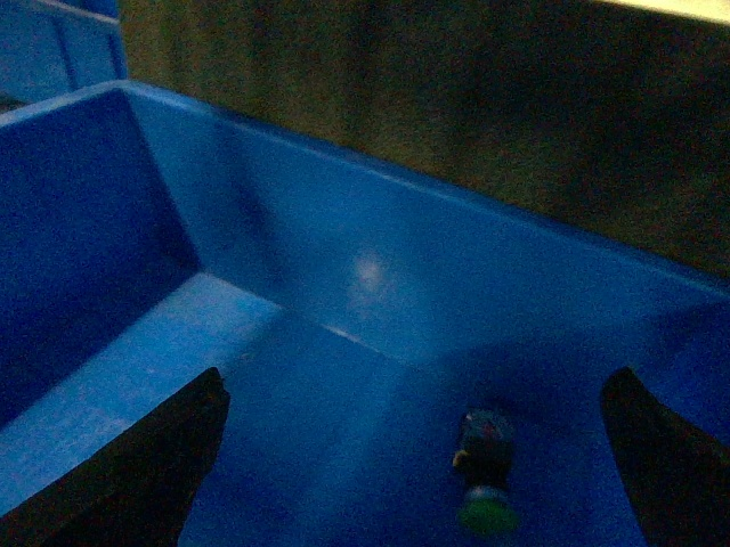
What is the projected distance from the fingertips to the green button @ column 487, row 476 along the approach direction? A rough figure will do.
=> ~12 centimeters
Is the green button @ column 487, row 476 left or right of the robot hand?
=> right
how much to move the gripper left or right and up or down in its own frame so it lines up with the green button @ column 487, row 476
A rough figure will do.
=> 6 centimeters to the right; 19 centimeters down
